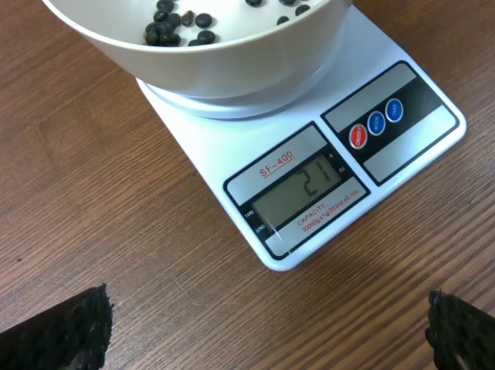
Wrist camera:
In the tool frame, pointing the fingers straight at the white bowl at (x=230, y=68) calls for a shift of 1.9 cm to the left and 5.5 cm up.
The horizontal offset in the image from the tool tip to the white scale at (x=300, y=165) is 1.5 cm to the right.
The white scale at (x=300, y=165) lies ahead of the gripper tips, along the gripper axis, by 11.6 cm.
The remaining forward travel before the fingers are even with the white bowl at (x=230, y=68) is 8.1 cm.
